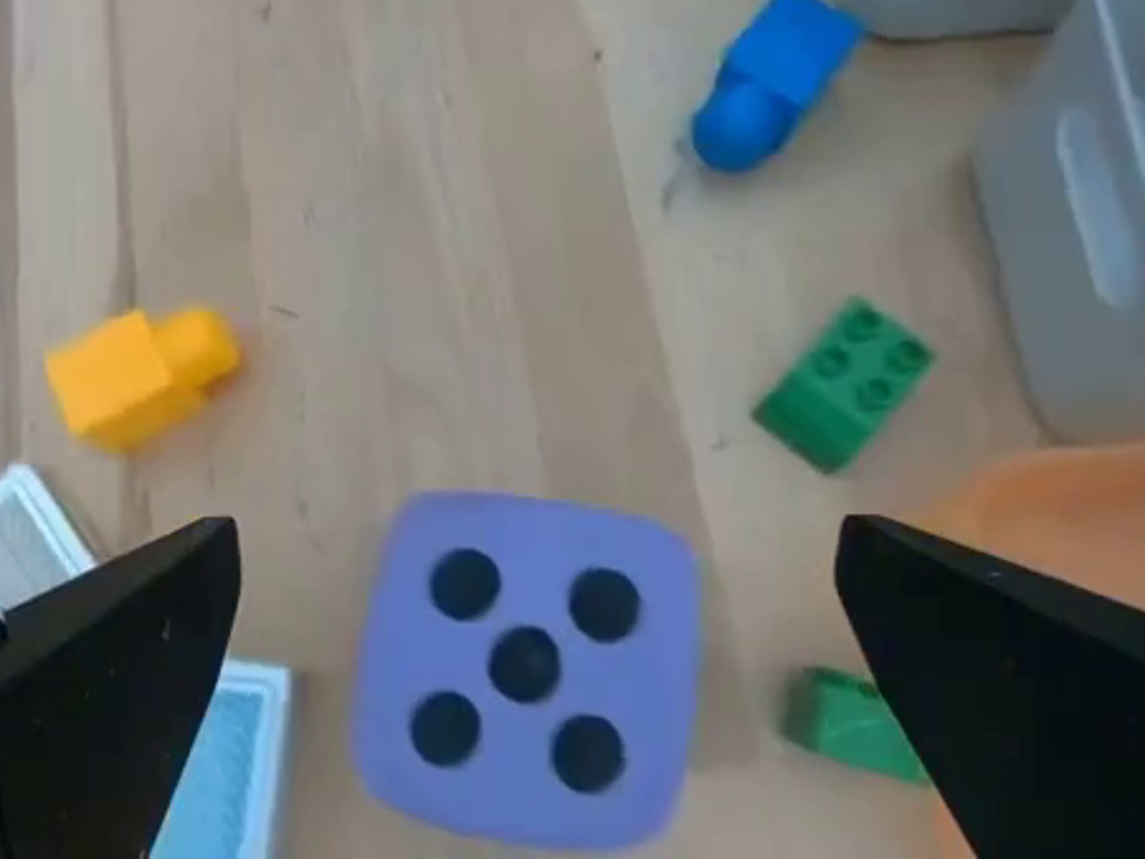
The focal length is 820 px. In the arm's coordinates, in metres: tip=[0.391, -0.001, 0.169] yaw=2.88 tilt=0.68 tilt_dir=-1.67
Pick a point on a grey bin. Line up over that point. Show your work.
Grey bin: at (1120, 158)
Where the gripper would land: (548, 601)
Error right in the picture ≈ 0.150 m
Error up in the picture ≈ 0.109 m
Picture right, in the arm's axes = (cos(yaw), sin(yaw)) = (cos(2.88), sin(2.88)) = (-0.966, 0.259)
Picture up, in the arm's axes = (-sin(yaw), cos(yaw)) = (-0.259, -0.966)
Move = error right × picture right + error up × picture up = 0.150 × (-0.966, 0.259) + 0.109 × (-0.259, -0.966) = (-0.173, -0.066) m
Goal = tip + move = (0.391, -0.001) + (-0.173, -0.066) = (0.218, -0.067) m
Distance to move = √((-0.173)² + (-0.066)²) = 0.185 m
Lined up before the move (within 0.02 m)? 0.185 ≥ 0.02, so no
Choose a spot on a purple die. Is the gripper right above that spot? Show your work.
Purple die: at (523, 708)
Where the gripper would land: (548, 601)
Error right in the picture ≈ -0.006 m
Error up in the picture ≈ -0.023 m
Picture right, in the arm's axes = (cos(yaw), sin(yaw)) = (cos(2.88), sin(2.88)) = (-0.966, 0.259)
Picture up, in the arm's axes = (-sin(yaw), cos(yaw)) = (-0.259, -0.966)
Move = error right × picture right + error up × picture up = -0.006 × (-0.966, 0.259) + (-0.023) × (-0.259, -0.966) = (0.012, 0.021) m
Goal = tip + move = (0.391, -0.001) + (0.012, 0.021) = (0.403, 0.020) m
Distance to move = √(0.012² + 0.021²) = 0.024 m
Lined up (within 0.02 m)? 0.024 ≥ 0.02, so no
